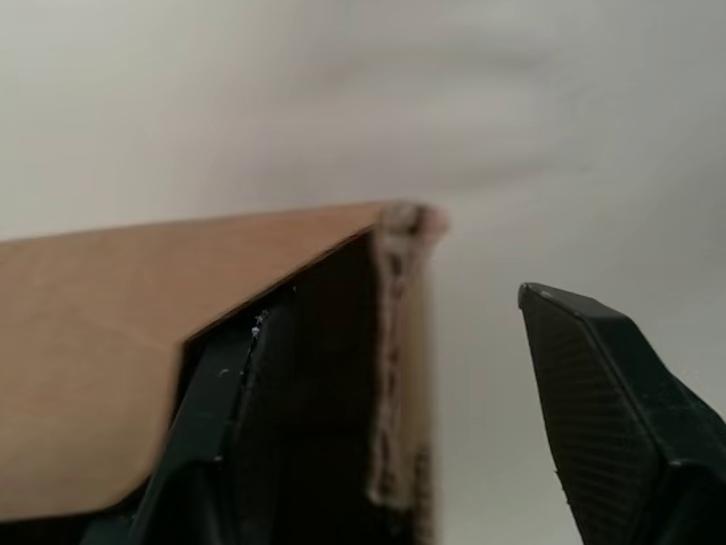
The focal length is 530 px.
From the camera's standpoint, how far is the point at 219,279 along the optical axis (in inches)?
2.98

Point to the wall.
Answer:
[390,341]

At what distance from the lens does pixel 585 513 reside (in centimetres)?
7.3

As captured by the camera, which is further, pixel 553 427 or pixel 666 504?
pixel 553 427

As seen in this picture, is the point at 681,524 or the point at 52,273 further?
the point at 52,273

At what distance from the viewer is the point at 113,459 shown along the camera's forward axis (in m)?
0.064

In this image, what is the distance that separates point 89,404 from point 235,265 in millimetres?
26

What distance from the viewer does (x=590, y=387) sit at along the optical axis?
0.070 m

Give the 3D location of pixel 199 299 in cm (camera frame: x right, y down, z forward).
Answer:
(-2.3, 0.4, 7.4)

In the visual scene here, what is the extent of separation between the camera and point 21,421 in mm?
71

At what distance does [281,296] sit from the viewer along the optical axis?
0.238ft

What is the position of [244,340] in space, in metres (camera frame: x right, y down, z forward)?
(-0.015, 0.009, 0.068)

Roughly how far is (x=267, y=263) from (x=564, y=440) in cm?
5.2

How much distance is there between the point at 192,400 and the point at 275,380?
0.043 feet

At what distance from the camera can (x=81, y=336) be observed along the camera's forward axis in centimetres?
7.3

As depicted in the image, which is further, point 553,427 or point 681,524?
point 553,427

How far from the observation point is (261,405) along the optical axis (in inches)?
2.69
